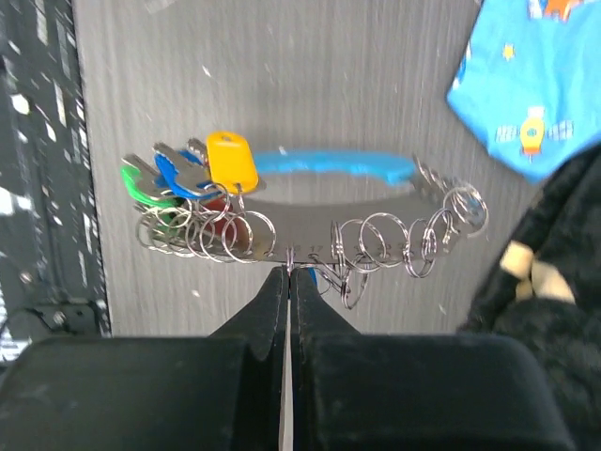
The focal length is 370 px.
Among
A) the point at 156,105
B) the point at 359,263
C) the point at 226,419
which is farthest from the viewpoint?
the point at 156,105

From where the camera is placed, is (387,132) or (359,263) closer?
(359,263)

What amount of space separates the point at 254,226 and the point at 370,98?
26.7cm

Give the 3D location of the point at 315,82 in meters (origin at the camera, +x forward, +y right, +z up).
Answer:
(0.364, 0.019, 0.146)

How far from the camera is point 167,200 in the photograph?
0.171 m

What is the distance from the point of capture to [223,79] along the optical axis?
0.356 m

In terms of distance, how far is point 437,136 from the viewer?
0.392 meters

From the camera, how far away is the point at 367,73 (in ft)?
1.203

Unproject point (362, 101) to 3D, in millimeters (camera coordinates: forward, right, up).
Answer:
(374, 68, 130)

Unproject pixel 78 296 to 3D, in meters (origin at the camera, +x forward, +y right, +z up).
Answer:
(0.405, -0.240, -0.074)

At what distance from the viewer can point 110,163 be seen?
14.48 inches

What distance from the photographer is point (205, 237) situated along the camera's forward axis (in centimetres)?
16.1

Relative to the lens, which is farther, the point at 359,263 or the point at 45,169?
the point at 45,169

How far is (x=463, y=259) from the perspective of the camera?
438 mm

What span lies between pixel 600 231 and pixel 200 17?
435 mm

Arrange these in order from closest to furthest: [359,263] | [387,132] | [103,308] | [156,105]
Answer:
[359,263], [156,105], [387,132], [103,308]

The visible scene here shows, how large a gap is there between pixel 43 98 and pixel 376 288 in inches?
15.63

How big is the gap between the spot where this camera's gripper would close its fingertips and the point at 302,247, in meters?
0.012

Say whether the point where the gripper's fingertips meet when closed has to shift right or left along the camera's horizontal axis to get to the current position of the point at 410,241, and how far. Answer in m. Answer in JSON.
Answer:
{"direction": "right", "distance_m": 0.049}

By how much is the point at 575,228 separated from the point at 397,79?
0.240m

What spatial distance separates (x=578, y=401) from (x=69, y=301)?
507mm

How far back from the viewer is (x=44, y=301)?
40.0 centimetres

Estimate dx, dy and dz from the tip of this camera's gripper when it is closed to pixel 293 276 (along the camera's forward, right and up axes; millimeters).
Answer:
(-21, 1, 1)

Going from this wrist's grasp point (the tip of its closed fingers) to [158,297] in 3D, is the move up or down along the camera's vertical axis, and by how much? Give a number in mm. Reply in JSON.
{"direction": "down", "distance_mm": 59}

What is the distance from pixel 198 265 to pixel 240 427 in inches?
14.94

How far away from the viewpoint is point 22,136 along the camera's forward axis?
351 mm

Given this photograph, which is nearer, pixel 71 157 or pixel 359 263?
pixel 359 263
